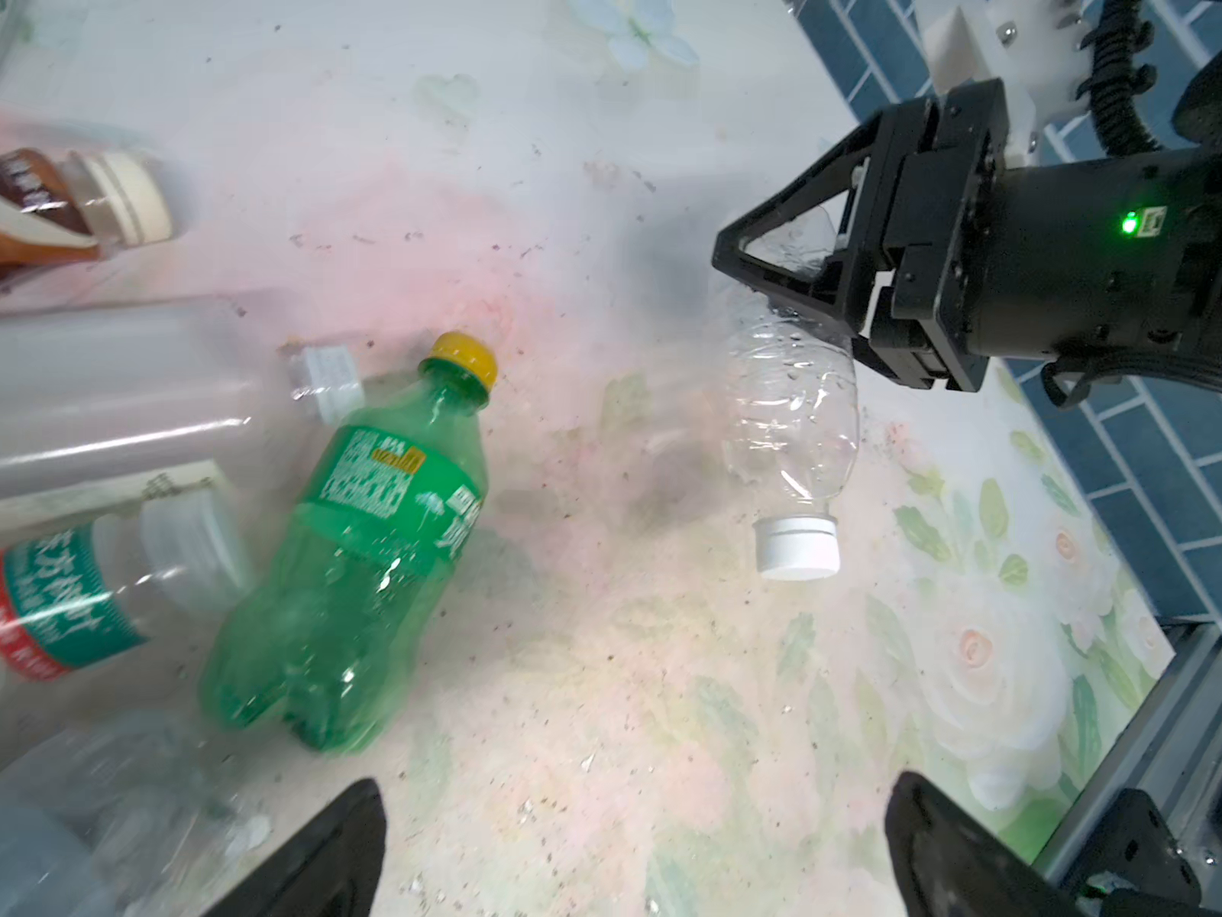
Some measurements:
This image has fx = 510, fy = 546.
If a line-scan sensor read this frame column by column starting from the right edge, which would it capture first, the green bottle at [363, 556] or the white cap at [796, 545]?
the white cap
After mirroring the image horizontally, which of the two has the larger x coordinate, the green bottle at [363, 556] or the white cap at [796, 545]?
the green bottle
